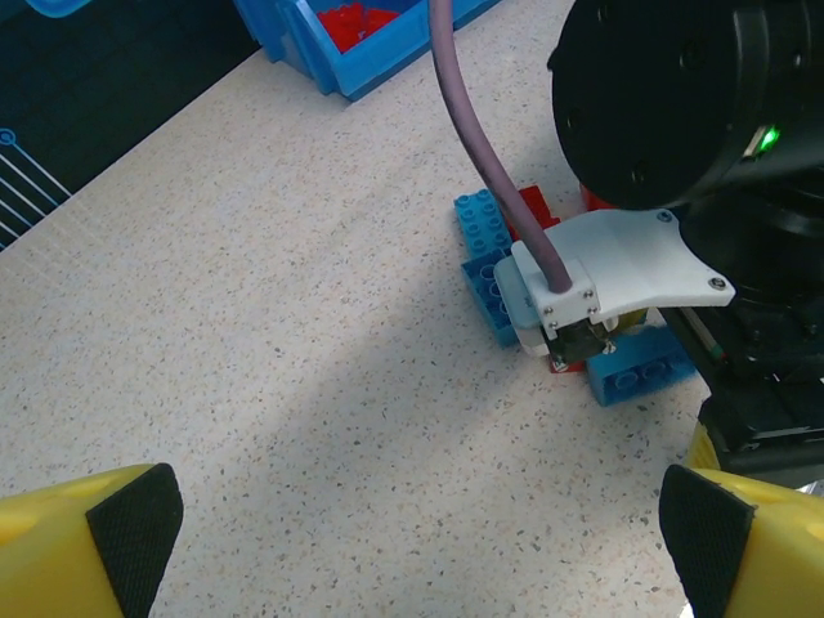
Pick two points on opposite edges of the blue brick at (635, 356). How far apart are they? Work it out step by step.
Actual size ≈ 3.5 cm
Edges: (628, 335), (648, 393)
Size in pixels = √((648 - 628)² + (393 - 335)²) = 61 px
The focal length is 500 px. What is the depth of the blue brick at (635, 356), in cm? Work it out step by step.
Depth = focal length × actual size / size in pixels = 500 × 3.5 / 61 = 28.7 cm
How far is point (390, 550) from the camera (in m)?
0.28
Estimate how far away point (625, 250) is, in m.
0.19
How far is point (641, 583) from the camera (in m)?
0.24
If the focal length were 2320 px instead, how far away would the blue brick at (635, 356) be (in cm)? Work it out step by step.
Depth = focal length × actual size / size in pixels = 2320 × 3.5 / 61 = 133.1 cm
